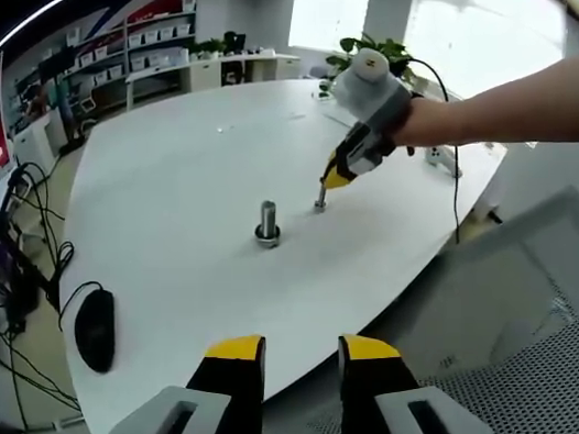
(1) What's the camera's distance to the surface at (108, 219) in centimetres? A rough figure will do. Leave out the unit.
Solution: 34
(2) Estimate the camera's range to the surface at (270, 63). Give it in centimetres. A rough figure will do. Leave out the unit.
Solution: 297
(3) Depth estimate for the surface at (297, 37), please. Give it in centimetres. A rough figure will do. Leave out the unit.
Solution: 326
(4) Estimate depth: the surface at (308, 66). Give it in centimetres. A rough figure will do. Leave out the unit.
Solution: 338
(5) So how far away from us is the surface at (255, 142) in this picture in centimetres? A rough figure will do. Leave out the unit.
Solution: 56
(6) Guess how far the surface at (448, 275) is from the lens. Give it in centimetres. A rough figure will do. Leave out the unit.
Solution: 29
